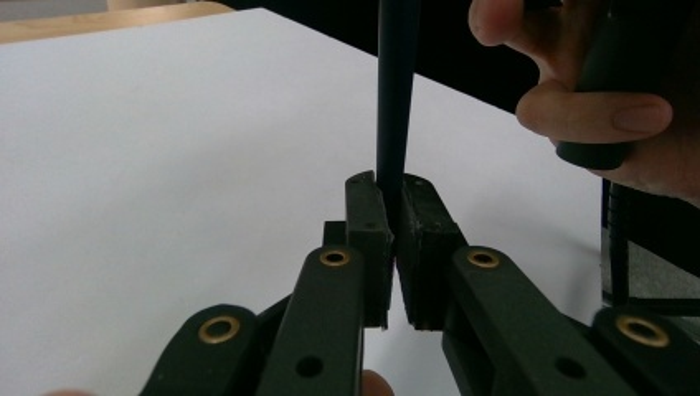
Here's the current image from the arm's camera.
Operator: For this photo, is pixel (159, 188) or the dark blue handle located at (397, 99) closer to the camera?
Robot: Of pixel (159, 188) and the dark blue handle located at (397, 99), the shallower in depth is the dark blue handle located at (397, 99).
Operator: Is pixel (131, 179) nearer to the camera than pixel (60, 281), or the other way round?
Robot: Pixel (60, 281) and pixel (131, 179) differ in depth, and the closer of them is pixel (60, 281).
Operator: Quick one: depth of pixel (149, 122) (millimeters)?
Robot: As far as I can tell, pixel (149, 122) is 266 mm from the camera.
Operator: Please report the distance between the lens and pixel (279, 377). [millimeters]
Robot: The distance between the lens and pixel (279, 377) is 48 mm.
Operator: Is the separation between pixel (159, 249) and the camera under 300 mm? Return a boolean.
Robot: True
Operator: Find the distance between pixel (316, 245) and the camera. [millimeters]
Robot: The distance from the camera to pixel (316, 245) is 215 mm.
